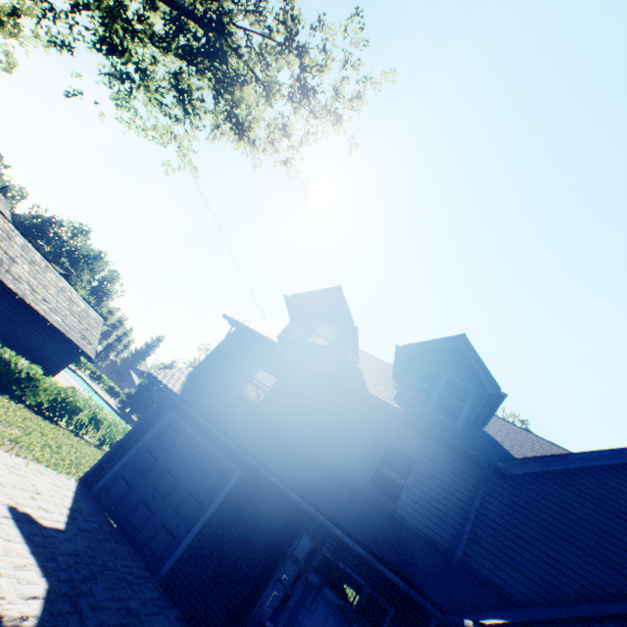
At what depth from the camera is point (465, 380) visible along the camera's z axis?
10.2m

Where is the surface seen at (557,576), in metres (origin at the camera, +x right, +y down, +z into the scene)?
(5.30, 5.71, 6.80)

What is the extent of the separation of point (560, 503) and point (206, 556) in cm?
883

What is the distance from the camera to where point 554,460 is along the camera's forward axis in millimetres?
7887

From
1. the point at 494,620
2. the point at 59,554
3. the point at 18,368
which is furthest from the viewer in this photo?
the point at 18,368

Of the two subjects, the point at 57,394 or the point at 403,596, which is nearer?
the point at 403,596

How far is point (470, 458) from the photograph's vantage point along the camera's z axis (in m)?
8.44

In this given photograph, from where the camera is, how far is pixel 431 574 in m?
6.48

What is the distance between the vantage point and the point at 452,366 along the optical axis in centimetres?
1062

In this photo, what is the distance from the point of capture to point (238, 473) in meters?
9.03

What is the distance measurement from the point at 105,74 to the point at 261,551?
16.1 meters

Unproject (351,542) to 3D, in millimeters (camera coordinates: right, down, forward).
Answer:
(781, 4734, 6488)

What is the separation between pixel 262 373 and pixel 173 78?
469 inches

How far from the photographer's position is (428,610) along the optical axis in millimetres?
5715

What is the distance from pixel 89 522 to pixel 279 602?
11.3m

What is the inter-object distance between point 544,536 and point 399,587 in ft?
12.9

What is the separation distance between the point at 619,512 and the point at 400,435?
5124 mm

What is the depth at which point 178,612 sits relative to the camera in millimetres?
7121

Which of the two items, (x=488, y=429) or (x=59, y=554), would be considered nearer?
(x=59, y=554)

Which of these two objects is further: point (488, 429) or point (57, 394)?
point (57, 394)

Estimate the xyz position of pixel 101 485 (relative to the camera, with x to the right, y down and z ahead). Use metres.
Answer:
(-6.30, 5.10, 9.30)

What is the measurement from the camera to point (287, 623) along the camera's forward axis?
693 centimetres

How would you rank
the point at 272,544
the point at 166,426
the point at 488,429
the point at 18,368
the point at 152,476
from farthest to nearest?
the point at 18,368, the point at 488,429, the point at 166,426, the point at 152,476, the point at 272,544
